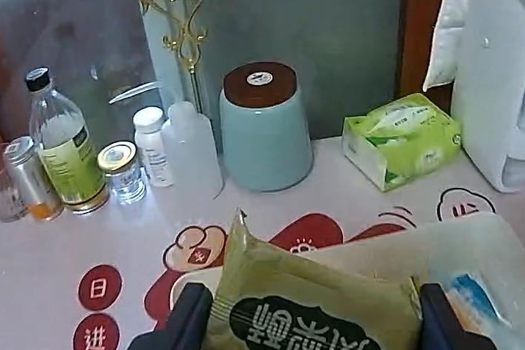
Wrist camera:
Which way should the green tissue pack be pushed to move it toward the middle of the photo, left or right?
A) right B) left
B
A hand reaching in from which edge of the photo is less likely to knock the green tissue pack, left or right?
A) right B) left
B
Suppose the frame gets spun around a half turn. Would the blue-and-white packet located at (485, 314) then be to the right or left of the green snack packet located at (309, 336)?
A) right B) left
B
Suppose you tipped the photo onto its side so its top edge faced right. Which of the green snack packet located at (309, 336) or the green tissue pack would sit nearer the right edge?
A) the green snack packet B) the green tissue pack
B
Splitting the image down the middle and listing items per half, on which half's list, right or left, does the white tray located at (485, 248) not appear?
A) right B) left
B
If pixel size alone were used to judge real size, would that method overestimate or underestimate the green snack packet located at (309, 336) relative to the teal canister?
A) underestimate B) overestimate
B
